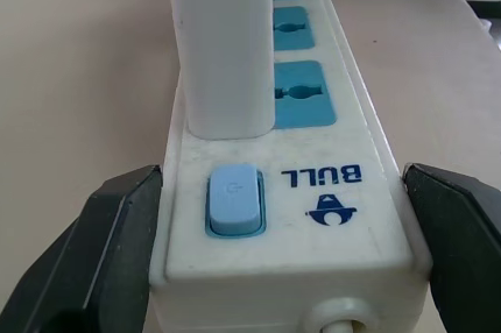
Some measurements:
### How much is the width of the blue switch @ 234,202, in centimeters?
~1.2 cm

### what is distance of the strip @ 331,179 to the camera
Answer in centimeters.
~10.8 cm

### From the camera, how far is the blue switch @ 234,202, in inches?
~3.9 in

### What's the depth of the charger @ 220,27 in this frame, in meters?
~0.102 m

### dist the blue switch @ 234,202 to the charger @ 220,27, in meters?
~0.039 m

